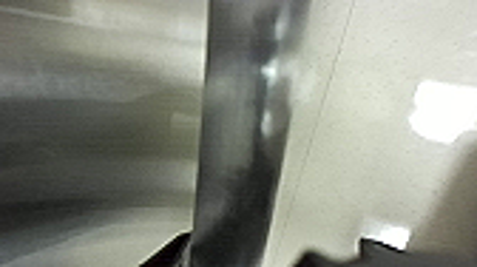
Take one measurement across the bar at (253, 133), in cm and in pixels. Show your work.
Physical size ~ 2.9 cm
Opposite edges: (203, 128), (284, 137)
Size in pixels = sqrt((284 - 203)**2 + (137 - 128)**2) = 81 px
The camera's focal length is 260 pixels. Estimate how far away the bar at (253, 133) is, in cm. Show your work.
Depth = focal length * physical size / size in pixels = 260 * 2.9 / 81 = 9.3 cm
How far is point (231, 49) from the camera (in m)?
0.078
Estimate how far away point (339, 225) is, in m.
0.866
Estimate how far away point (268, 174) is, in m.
0.096
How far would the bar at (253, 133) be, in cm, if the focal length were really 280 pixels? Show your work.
Depth = focal length * physical size / size in pixels = 280 * 2.9 / 81 = 10.0 cm
